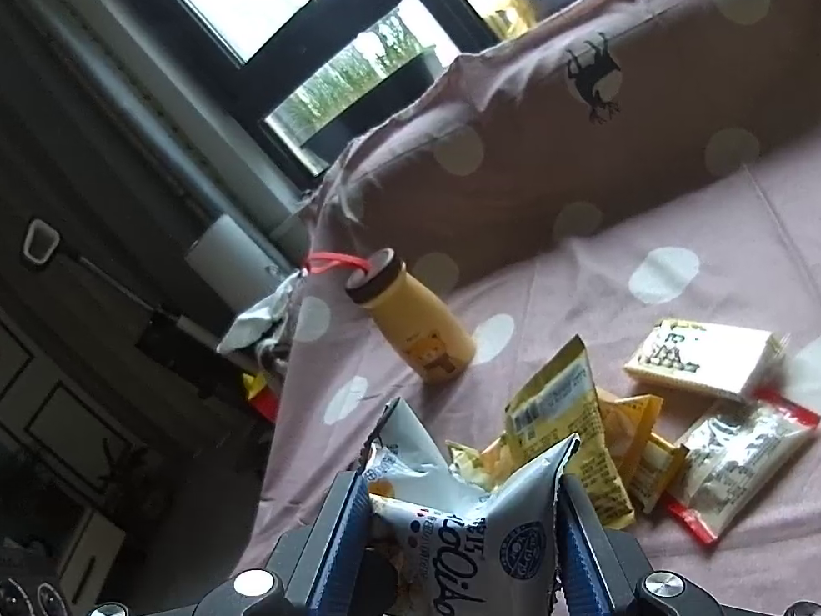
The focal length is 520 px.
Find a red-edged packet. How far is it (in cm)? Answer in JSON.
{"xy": [742, 444], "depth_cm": 25.1}
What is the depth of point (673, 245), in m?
0.42
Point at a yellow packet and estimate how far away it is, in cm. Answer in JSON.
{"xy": [663, 459], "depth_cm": 27.3}
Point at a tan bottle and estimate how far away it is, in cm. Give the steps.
Pixel: (418, 323)
Edges: (369, 269), (459, 372)
Size in pixels = √((459 − 369)² + (372 − 269)²) = 137 px
Physical size ≈ 13.4 cm
Distance = focal length × physical size ÷ size in pixels = 520 × 13.4 ÷ 137 = 50.9 cm
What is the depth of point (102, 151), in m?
1.10
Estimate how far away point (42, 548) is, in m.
1.45
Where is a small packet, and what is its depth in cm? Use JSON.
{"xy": [728, 361], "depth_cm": 28.1}
